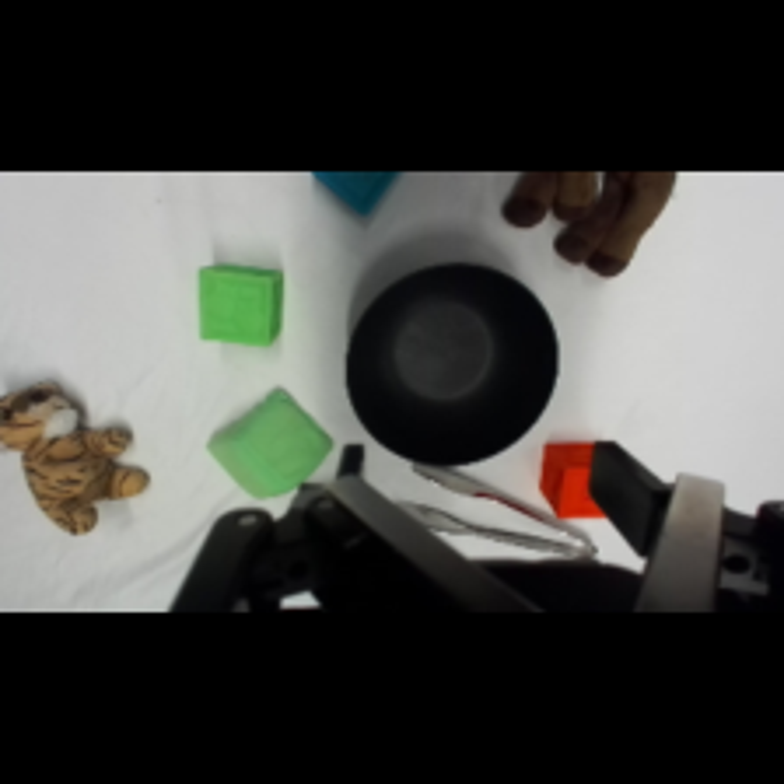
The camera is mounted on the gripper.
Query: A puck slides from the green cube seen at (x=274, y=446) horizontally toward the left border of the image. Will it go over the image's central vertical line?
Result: No
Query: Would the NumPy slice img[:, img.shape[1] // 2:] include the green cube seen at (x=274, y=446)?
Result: No
